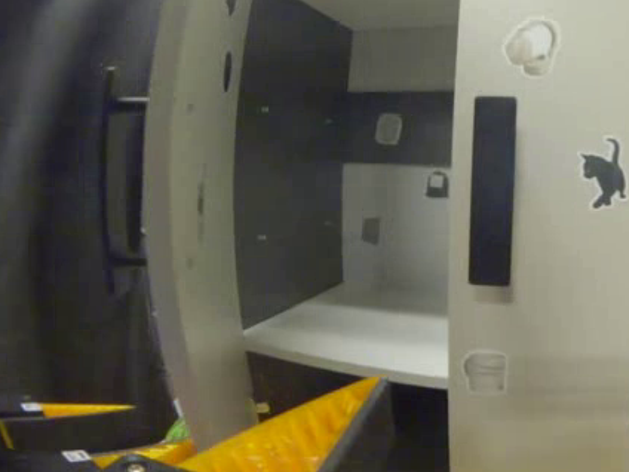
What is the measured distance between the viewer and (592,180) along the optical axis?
299 millimetres

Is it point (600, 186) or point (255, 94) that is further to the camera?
point (255, 94)

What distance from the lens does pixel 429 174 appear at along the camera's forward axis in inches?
26.58

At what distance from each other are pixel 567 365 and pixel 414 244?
0.392 meters

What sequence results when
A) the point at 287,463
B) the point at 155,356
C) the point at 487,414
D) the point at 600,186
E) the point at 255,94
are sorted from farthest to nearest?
the point at 155,356, the point at 255,94, the point at 487,414, the point at 600,186, the point at 287,463

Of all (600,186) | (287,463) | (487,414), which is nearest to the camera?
(287,463)

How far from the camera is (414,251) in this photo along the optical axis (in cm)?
71.0

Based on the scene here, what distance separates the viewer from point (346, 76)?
26.30 inches

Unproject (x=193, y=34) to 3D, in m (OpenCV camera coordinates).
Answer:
(-0.116, -0.180, 0.365)

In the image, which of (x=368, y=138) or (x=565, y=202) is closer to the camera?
(x=565, y=202)

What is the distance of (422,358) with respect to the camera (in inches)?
18.48

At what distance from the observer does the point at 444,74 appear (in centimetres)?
63.3

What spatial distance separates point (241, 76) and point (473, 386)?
39.6 cm

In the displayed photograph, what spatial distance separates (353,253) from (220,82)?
1.314 ft

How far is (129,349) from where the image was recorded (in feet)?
2.678

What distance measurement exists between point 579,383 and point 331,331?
287 mm

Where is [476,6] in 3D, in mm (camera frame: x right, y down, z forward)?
(115, -206, 319)

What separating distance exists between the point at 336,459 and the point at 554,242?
28.1cm

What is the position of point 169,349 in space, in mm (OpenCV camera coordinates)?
(-138, 114, 410)

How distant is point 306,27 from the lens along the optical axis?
0.552 metres

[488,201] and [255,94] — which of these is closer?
[488,201]

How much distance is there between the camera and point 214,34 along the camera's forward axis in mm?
394

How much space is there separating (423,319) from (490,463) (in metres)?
0.241
